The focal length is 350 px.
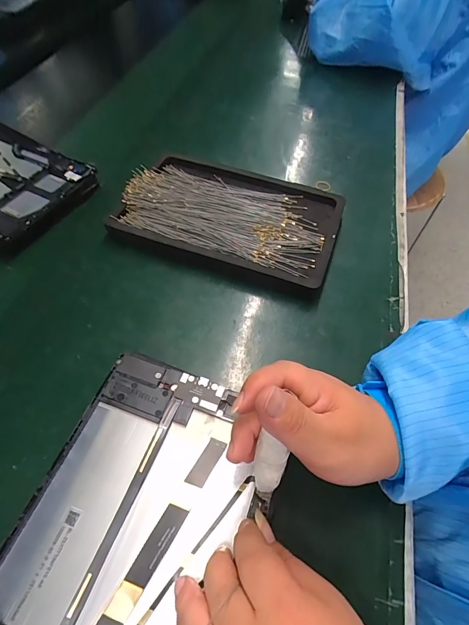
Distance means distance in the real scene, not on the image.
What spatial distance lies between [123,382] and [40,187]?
11.51 inches

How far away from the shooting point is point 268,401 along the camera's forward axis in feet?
0.581

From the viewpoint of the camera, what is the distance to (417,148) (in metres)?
0.787

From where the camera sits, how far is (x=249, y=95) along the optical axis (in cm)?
122.9

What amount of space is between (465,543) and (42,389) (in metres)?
0.337

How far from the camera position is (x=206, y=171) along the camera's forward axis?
17.66 inches

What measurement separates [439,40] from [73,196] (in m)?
0.658

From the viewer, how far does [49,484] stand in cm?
23.6

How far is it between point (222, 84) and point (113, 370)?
145.4cm

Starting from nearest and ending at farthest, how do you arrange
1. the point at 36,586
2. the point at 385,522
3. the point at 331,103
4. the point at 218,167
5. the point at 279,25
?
the point at 36,586
the point at 385,522
the point at 218,167
the point at 331,103
the point at 279,25

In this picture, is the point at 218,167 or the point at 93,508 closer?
the point at 93,508

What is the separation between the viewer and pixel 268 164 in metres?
0.514

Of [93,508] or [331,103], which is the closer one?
[93,508]

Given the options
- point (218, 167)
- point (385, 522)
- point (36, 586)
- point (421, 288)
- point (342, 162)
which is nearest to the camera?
point (36, 586)

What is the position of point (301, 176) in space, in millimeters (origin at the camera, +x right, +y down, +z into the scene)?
(94, -190, 488)

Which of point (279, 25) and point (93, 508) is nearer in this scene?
point (93, 508)

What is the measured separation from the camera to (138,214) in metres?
0.401

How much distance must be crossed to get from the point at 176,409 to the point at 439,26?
72.1 centimetres

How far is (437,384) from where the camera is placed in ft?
0.697

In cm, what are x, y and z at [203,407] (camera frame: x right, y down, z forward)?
(-2.4, 7.3, 26.6)

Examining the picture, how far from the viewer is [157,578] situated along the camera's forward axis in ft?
0.687

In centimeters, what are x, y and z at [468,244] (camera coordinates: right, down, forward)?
(101.6, -29.5, 151.1)

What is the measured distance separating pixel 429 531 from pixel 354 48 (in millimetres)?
757
